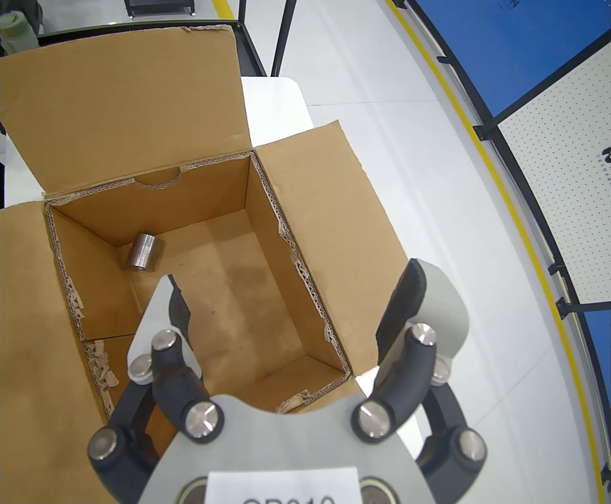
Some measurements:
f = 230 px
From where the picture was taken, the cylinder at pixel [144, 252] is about 0.34 m away.
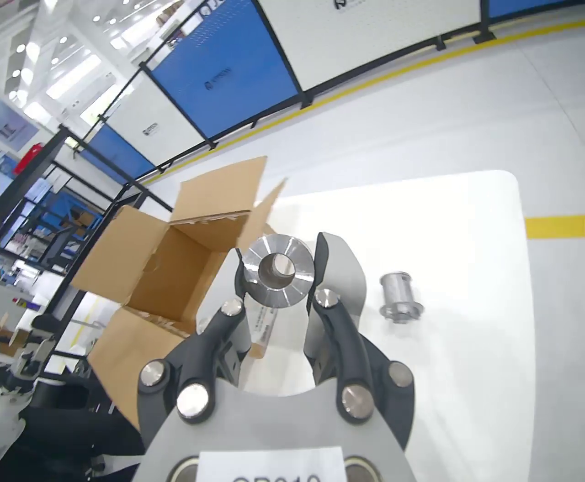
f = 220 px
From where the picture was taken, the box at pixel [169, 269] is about 0.56 m away.
